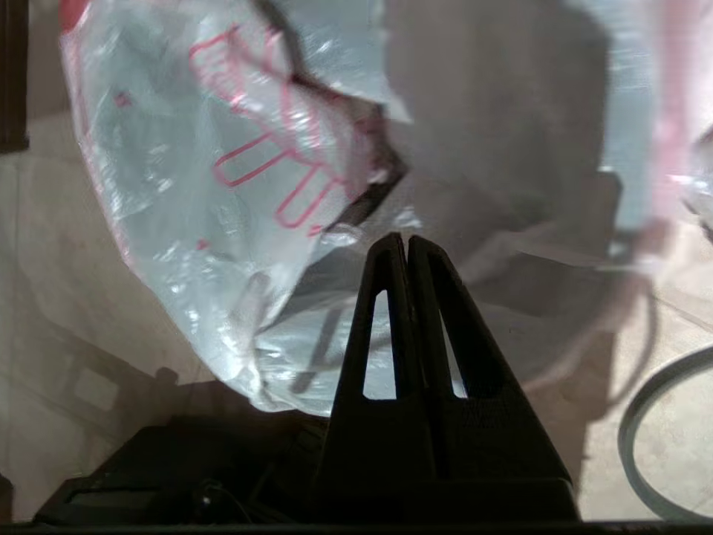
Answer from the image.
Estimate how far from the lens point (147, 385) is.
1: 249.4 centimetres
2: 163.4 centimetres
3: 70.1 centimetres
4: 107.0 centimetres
3
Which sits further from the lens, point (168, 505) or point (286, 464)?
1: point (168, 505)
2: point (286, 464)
2
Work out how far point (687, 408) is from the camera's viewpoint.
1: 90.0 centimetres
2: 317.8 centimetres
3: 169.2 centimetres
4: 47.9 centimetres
4
